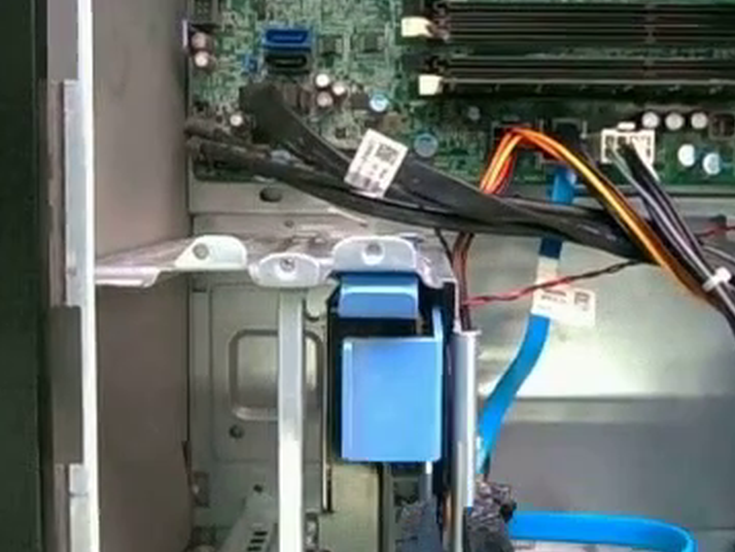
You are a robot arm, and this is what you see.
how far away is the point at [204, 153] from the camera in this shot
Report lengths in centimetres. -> Close to 26.6 centimetres.
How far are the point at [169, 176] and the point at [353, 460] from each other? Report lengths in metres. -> It's about 0.154 metres.
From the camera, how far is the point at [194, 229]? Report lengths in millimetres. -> 322 millimetres, roughly.
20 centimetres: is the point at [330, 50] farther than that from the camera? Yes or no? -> Yes
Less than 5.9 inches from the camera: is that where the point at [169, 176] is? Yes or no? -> No
